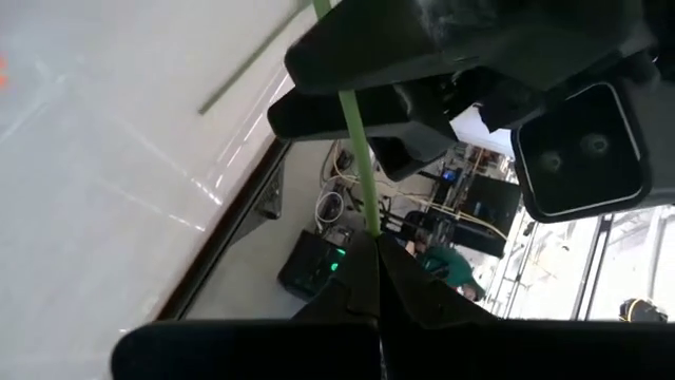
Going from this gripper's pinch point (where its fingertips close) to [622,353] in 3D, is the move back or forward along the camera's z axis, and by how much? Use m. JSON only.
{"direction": "back", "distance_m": 0.075}

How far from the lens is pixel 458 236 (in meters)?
3.03

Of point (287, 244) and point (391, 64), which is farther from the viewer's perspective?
point (287, 244)

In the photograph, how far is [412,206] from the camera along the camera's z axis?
10.434ft

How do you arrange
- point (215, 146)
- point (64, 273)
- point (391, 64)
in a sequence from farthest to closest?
point (215, 146)
point (64, 273)
point (391, 64)

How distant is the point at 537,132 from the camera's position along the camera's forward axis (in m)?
0.14

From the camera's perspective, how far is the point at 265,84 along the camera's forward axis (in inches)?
16.84

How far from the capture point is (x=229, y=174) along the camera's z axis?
16.78 inches

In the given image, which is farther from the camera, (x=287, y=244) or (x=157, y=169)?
(x=287, y=244)

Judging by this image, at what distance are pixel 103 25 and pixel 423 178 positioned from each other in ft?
10.44

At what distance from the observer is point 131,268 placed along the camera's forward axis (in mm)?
338

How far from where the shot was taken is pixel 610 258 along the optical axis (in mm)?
3119

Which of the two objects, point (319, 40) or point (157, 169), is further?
point (157, 169)

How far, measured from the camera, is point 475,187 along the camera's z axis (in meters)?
3.12

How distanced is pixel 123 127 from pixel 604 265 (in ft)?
12.85

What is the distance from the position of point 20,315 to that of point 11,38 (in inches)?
7.86

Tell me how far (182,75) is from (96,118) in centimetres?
8.6

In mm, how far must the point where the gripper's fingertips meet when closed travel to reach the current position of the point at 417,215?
3072

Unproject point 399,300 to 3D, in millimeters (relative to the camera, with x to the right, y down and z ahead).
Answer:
(11, 22, 69)

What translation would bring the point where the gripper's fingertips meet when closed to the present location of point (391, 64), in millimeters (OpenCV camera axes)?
(3, -53, -15)

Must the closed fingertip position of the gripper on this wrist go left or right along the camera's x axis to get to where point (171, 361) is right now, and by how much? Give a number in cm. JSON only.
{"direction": "left", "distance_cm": 2.8}

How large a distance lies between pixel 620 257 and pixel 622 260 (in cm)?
3.3

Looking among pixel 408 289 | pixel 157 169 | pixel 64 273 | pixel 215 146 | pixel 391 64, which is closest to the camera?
pixel 408 289

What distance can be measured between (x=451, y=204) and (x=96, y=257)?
305.9 cm

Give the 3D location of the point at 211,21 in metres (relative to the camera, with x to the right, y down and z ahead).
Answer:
(-0.124, -0.160, 0.319)

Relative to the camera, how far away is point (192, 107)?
33.6 centimetres

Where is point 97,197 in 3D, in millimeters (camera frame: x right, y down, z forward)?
(-204, 5, 280)
